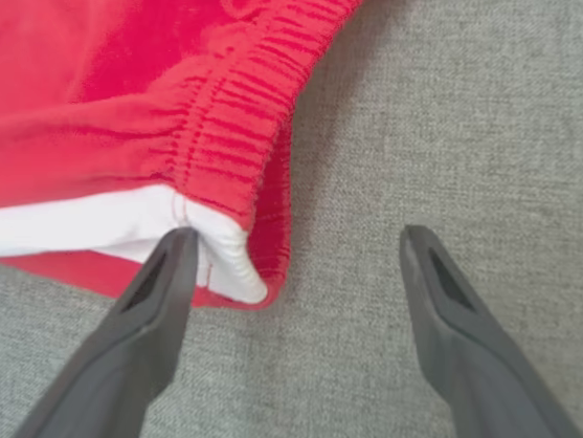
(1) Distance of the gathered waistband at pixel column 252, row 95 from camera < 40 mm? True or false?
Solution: false
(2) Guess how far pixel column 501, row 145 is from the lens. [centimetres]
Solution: around 11.3 cm
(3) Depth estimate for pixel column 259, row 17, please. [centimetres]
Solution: around 11.5 cm
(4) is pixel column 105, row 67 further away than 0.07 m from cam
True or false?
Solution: true
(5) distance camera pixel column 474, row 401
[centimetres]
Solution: around 7.0 cm
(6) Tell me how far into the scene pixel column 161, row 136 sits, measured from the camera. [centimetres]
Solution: around 10.8 cm
